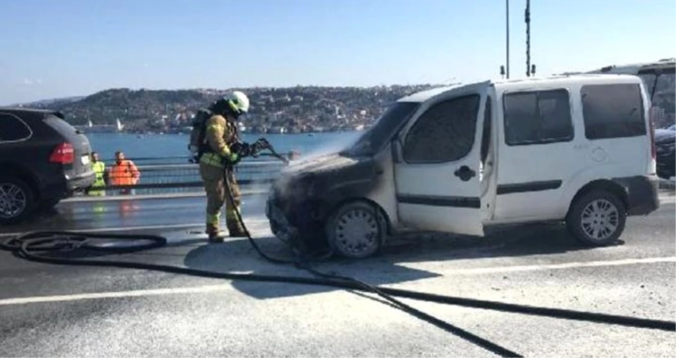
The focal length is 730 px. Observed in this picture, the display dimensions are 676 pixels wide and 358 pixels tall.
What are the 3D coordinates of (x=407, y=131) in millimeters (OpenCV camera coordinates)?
(748, -514, 7809)

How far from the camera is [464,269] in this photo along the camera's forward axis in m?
7.18

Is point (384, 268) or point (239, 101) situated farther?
point (239, 101)

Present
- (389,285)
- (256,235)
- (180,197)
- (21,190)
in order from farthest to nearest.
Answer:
(180,197), (21,190), (256,235), (389,285)

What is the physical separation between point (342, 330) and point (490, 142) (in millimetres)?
3123

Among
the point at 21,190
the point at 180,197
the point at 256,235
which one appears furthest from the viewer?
the point at 180,197

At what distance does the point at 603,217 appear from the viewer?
810 cm

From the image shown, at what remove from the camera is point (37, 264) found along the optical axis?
796 centimetres

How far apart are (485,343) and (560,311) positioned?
3.01ft

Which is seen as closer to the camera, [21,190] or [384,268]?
[384,268]

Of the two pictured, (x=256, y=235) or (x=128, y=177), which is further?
(x=128, y=177)

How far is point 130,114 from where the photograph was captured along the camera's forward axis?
41.1 m

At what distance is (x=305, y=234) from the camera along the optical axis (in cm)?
771

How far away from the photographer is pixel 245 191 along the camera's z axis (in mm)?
14000

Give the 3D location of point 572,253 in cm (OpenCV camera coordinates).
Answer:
(254, 80, 783)

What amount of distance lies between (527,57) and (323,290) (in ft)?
54.8

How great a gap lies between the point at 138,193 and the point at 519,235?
33.8ft

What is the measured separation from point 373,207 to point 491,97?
5.59ft

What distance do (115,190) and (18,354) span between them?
1167cm

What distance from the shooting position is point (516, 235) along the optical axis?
349 inches

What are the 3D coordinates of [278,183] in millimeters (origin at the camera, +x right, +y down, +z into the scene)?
(-664, 47, 8031)

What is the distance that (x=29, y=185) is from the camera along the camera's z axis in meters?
11.2

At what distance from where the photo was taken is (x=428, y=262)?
753 centimetres
